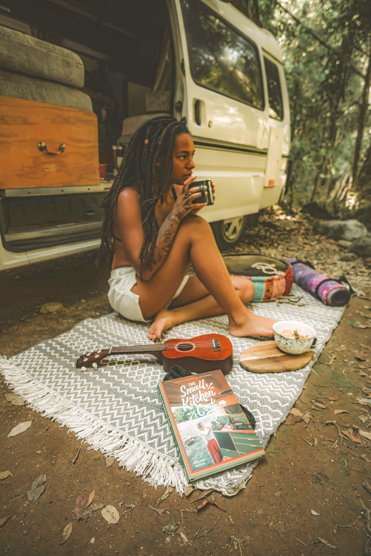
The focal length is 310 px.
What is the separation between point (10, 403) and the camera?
130 centimetres

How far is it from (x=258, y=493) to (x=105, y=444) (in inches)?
21.7

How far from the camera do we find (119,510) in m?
0.91

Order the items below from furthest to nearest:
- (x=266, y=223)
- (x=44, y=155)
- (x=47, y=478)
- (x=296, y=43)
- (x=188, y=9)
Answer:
(x=296, y=43), (x=266, y=223), (x=188, y=9), (x=44, y=155), (x=47, y=478)

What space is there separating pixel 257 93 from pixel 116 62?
5.60ft

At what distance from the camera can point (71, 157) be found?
68.6 inches

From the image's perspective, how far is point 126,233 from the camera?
165 cm

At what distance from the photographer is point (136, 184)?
173cm

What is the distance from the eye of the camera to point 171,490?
97 centimetres

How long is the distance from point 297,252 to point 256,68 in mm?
2125

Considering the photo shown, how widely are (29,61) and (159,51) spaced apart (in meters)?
2.40

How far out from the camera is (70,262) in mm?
3080

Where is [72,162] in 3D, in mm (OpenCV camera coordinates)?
(-651, -665, 1758)

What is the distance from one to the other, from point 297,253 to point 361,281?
98 cm

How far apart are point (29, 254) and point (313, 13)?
8.59m

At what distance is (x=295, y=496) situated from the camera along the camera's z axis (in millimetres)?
969

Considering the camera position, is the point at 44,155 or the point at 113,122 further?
the point at 113,122

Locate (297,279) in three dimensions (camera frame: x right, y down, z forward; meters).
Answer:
(0.96, 0.02, 2.61)

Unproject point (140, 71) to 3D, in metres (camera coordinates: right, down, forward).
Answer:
(-0.53, -2.45, 3.62)

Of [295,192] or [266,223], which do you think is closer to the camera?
[266,223]

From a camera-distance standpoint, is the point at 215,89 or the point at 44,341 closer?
the point at 44,341

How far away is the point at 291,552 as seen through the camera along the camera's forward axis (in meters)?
0.82

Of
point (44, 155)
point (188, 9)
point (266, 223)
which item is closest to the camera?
point (44, 155)
